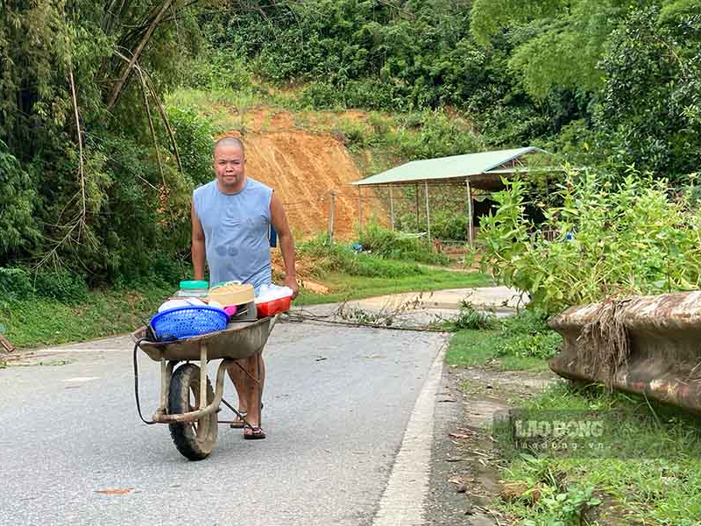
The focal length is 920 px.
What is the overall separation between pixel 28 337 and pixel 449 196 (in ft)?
116

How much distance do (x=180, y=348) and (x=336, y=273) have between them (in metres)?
24.4

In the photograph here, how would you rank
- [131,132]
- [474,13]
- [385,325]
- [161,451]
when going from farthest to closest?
[474,13] → [131,132] → [385,325] → [161,451]

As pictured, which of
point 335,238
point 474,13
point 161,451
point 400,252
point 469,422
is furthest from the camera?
point 335,238

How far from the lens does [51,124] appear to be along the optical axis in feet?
56.1

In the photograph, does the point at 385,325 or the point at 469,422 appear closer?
the point at 469,422

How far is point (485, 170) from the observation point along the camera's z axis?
35.0 metres

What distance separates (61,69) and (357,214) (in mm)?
31422

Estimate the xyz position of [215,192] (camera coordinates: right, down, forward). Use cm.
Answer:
(-96, -50, 658)

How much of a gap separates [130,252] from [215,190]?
1361 cm

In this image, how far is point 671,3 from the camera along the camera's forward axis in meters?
19.1

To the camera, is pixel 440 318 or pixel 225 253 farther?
pixel 440 318

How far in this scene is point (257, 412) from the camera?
6.68m

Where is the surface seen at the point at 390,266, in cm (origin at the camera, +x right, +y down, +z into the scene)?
(137, 14, 3155)

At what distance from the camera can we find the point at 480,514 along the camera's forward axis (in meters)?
4.74

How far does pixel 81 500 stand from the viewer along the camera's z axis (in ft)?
16.0

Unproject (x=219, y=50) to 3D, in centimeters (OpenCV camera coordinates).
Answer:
(-733, -1189, 5152)

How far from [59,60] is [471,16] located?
41.5ft

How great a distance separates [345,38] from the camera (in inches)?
2241

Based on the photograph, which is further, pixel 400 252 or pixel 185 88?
pixel 185 88

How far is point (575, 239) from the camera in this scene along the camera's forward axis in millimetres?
8321

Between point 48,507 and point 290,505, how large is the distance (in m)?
1.24

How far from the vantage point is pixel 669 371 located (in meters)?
5.14
